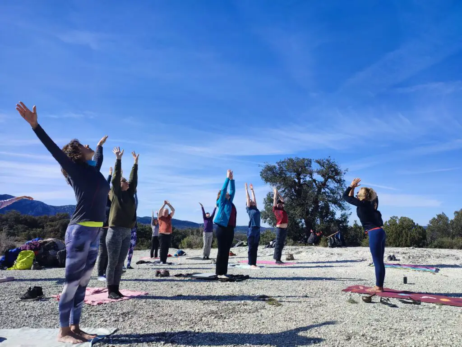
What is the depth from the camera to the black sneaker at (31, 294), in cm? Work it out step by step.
Opposite edges: (19, 297), (43, 293)
True size across the view: about 38.2 cm
Apparent size = sqrt((43 - 19)^2 + (297 - 293)^2) = 24 px
Focal length: about 330 px
Distance = focal length * true size / apparent size = 330 * 38.2 / 24 = 525.3 cm
